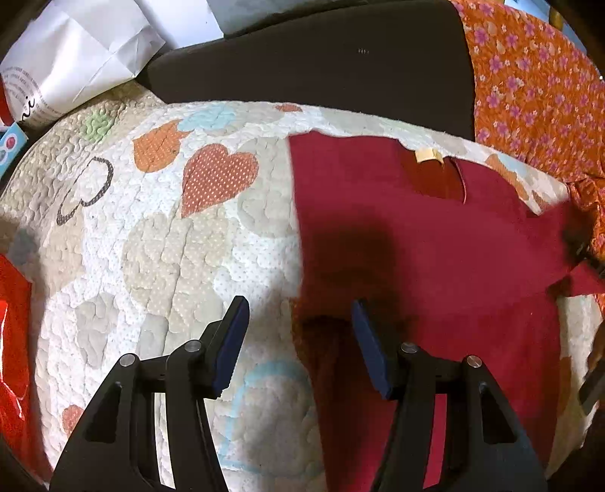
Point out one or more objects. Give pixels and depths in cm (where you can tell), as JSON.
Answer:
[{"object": "red bag", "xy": [11, 341]}, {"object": "black cushion", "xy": [340, 68], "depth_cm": 27.9}]

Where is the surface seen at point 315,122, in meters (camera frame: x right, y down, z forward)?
(0.022, -0.170, 0.283)

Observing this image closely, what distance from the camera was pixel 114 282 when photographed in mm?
164

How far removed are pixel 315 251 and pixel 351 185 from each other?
0.077 m

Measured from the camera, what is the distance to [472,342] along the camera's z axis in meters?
0.146

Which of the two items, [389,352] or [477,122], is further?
[477,122]

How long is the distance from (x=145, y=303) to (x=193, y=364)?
0.132m

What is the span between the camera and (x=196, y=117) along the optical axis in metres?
0.281

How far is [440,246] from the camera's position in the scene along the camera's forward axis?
182 millimetres

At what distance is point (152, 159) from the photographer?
23.4 centimetres

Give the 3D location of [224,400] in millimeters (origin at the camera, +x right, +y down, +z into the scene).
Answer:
(-54, 110, 136)

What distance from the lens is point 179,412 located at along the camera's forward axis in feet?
0.153

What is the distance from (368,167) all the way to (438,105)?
0.239 m

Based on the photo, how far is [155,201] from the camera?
20.8 cm

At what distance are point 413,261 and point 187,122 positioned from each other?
0.334 meters

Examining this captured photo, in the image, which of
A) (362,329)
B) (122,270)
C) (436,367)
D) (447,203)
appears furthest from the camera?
(447,203)

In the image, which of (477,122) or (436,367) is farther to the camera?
(477,122)

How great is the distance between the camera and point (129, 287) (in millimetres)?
165
